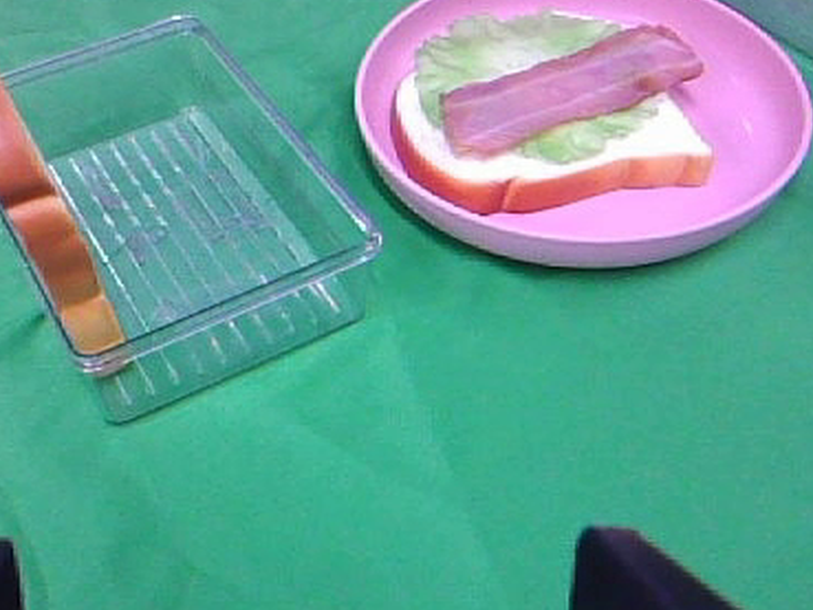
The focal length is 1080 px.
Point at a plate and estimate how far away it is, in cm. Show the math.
Position in the image: (748, 102)
Edge pixels: (358, 116), (811, 116)
Span in pixels = 811 - 358 = 453 px
Physical span: about 20.7 cm
Distance = focal length * physical span / span in pixels = 1080 * 20.7 / 453 = 49.4 cm
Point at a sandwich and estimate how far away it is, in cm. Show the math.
Position in the image: (543, 109)
Edge pixels: (394, 123), (672, 99)
Span in pixels = sqrt((672 - 394)^2 + (123 - 99)^2) = 279 px
Physical span: about 13.2 cm
Distance = focal length * physical span / span in pixels = 1080 * 13.2 / 279 = 51.1 cm
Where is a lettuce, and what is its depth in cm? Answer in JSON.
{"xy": [483, 47], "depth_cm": 55.3}
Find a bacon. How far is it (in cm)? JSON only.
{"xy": [631, 64], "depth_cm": 52.0}
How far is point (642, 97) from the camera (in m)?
0.514
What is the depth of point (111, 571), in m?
0.399
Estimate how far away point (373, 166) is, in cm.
53.8
